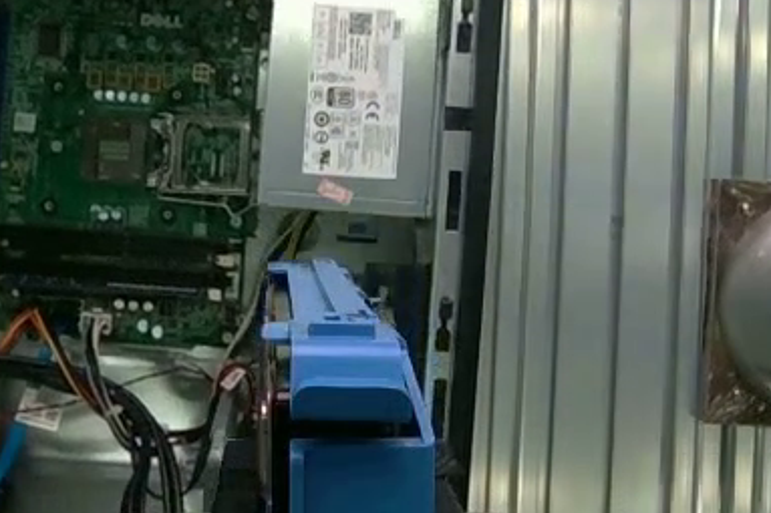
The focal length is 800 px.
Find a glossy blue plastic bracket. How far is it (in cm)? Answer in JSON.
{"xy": [361, 489], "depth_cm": 11.5}
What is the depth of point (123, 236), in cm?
49.3
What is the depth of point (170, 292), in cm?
48.8
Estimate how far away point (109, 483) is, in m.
0.507
